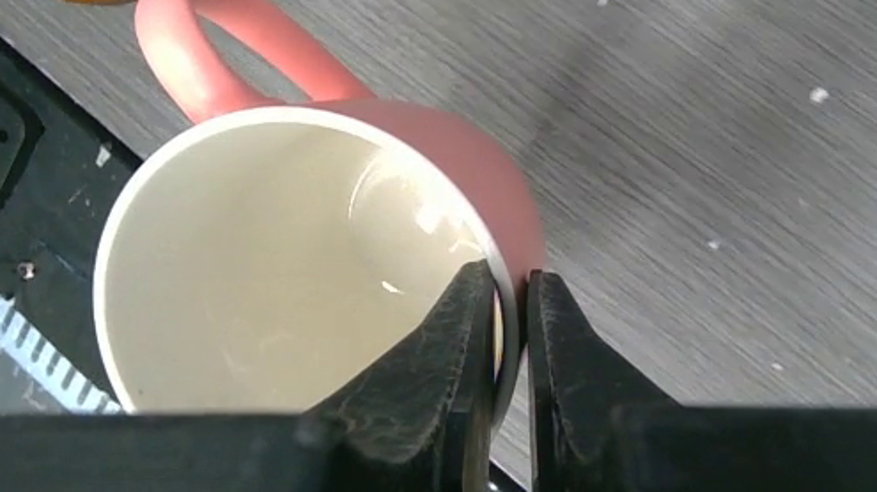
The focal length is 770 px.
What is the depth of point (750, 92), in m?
0.261
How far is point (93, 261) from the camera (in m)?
0.353
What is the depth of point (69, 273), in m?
0.357
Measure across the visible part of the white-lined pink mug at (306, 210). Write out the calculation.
Physical size ≈ 7.8 cm
Edges: (128, 183), (543, 247)
Size in the image = √((543 - 128)² + (247 - 183)²) = 420 px
